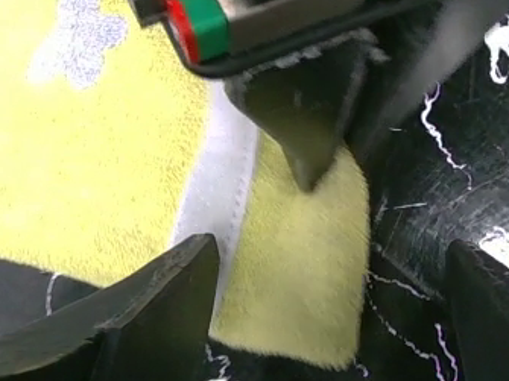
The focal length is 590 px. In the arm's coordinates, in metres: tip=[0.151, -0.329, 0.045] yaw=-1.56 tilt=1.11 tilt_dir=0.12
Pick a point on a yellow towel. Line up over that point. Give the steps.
Yellow towel: at (35, 131)
Spot straight below the gripper: (356, 271)
Gap right in the picture ≈ -0.121 m
Gap up in the picture ≈ 0.053 m
Picture right, in the arm's axes = (cos(yaw), sin(yaw)) = (cos(-1.56), sin(-1.56)) = (0.011, -1.000)
Picture up, in the arm's axes = (-sin(yaw), cos(yaw)) = (1.000, 0.011)
Move = gap right × picture right + gap up × picture up = -0.121 × (0.011, -1.000) + 0.053 × (1.000, 0.011) = (0.052, 0.122) m
Goal = tip + move = (0.151, -0.329) + (0.052, 0.122) = (0.203, -0.207) m
Distance to move = √(0.052² + 0.122²) = 0.133 m
Lined up before moving (within 0.02 m)? 0.133 ≥ 0.02, so no
